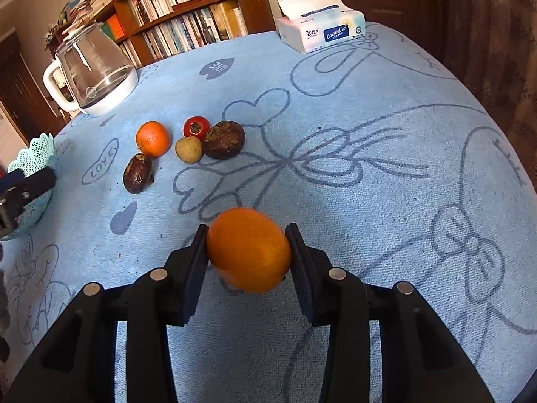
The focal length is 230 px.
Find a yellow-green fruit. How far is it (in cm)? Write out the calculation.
Position in the image: (189, 149)
Edges: (187, 137), (189, 163)
Apparent span = √((189 - 187)² + (163 - 137)²) = 26 px
Physical span ≈ 2.5 cm
Depth = focal length × physical span / apparent span = 230 × 2.5 / 26 = 22.1 cm
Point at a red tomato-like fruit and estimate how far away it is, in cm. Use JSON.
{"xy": [196, 127], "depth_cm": 22.1}
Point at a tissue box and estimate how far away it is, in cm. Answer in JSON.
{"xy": [320, 29], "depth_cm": 29.0}
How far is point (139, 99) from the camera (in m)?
0.373
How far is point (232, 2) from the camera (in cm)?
82.9
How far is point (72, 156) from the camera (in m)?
0.321
